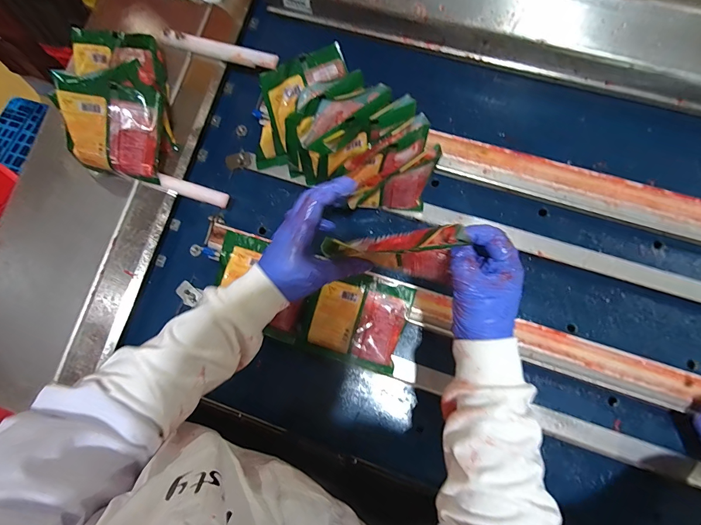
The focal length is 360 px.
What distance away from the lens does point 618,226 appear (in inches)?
21.18

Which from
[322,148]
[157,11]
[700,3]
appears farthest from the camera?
[157,11]

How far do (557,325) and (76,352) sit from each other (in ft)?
2.35

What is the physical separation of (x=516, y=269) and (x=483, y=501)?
204 mm

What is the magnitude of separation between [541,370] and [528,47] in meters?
0.48

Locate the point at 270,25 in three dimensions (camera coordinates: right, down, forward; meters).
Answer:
(-0.145, -0.421, 0.652)

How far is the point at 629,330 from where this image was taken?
0.52 metres

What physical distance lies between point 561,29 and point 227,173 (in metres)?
0.54

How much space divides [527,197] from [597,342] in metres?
0.23

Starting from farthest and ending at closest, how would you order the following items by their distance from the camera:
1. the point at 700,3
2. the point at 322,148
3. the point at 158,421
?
the point at 700,3 → the point at 322,148 → the point at 158,421

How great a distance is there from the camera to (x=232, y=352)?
1.132 ft

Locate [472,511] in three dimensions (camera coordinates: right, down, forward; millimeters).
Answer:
(107, 220, 308)

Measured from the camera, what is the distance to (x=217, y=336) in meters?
0.34

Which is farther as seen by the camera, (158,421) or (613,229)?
(613,229)

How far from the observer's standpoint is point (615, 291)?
530 millimetres

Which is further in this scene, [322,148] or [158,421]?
[322,148]

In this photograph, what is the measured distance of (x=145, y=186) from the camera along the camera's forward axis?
552 mm

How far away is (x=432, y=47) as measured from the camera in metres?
0.61

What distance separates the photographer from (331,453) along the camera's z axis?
52.6 cm

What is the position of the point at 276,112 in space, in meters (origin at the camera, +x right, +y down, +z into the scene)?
(-0.106, -0.210, 0.507)

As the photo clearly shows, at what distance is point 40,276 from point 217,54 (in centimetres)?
45.3

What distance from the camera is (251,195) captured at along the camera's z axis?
1.886ft

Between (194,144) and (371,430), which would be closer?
(371,430)
